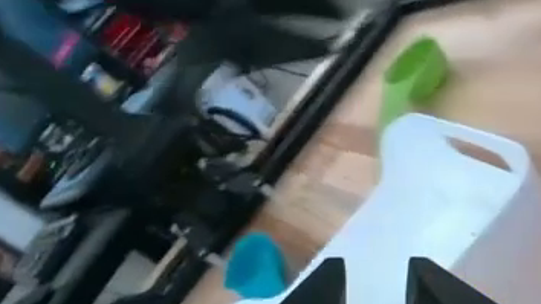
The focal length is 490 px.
If the arm picks up objects in order from the left of the image to the right, which does it grab first, the blue cup at (257,266) or the green cup at (417,72)? -> the blue cup
For a loop over y counting down from height-1 in top-left-origin pixel coordinates, which is reached first, the blue cup at (257,266) or the green cup at (417,72)? -> the blue cup
If you crop this photo from the bottom edge upward, is the blue cup at (257,266) the last of the two to be cut away, compared with the green cup at (417,72)? -> no
For the longest reach from an image edge to the green cup at (417,72), should the arm enter from the left or right edge? -> left
